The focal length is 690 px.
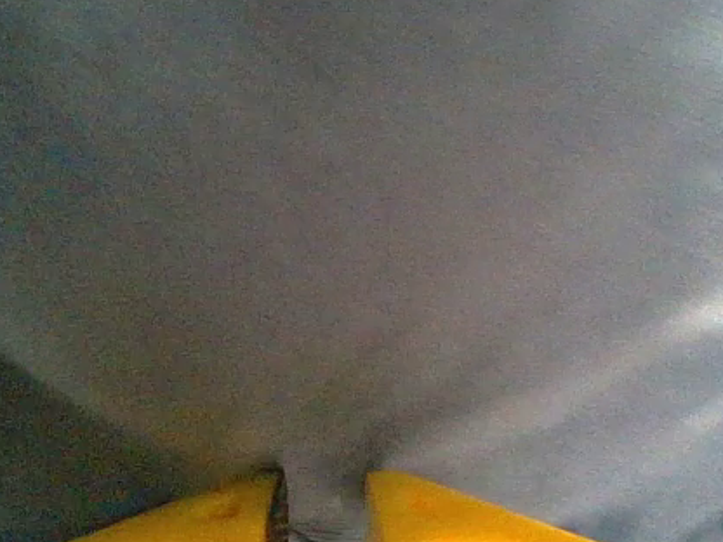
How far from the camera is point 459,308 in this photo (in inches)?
3.56

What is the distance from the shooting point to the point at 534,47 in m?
0.071

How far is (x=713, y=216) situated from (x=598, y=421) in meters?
0.045

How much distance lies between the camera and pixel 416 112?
6.7cm

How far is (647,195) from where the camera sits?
94mm

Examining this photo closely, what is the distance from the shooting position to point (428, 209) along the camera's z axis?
0.077 meters

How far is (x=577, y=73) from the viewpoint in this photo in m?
0.075

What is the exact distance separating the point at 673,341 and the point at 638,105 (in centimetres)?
5.6

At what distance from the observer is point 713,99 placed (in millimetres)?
88

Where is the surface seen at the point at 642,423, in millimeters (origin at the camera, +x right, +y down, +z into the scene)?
(55, 30, 139)

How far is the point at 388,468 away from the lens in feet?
0.355

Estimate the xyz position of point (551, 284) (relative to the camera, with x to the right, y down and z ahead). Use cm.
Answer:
(2.6, 0.2, 9.7)

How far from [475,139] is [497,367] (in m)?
0.042

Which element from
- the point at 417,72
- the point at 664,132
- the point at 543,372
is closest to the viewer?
the point at 417,72

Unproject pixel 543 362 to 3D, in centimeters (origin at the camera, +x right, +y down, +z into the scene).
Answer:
(2.8, 1.4, 10.9)

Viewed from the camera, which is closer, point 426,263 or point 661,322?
point 426,263

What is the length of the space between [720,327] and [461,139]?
8.0cm

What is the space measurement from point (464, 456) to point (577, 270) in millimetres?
38

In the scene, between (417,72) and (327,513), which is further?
(327,513)

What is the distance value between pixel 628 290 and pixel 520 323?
20 millimetres

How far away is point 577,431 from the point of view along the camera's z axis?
0.424ft

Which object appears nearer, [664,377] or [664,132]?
[664,132]

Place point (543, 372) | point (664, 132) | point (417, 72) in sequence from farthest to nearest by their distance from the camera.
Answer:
point (543, 372)
point (664, 132)
point (417, 72)
